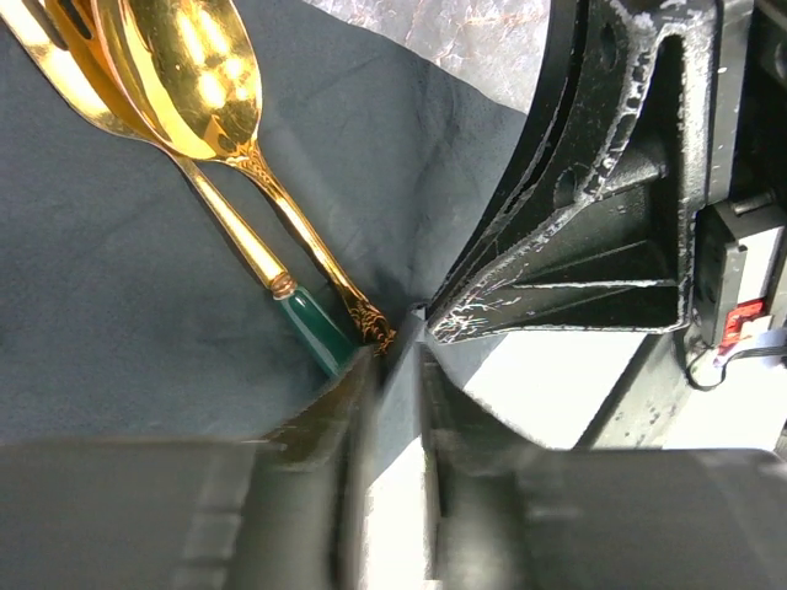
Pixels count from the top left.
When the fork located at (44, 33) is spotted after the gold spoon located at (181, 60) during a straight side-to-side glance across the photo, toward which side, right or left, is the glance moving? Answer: left
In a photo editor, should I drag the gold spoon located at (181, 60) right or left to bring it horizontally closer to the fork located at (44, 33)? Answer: left
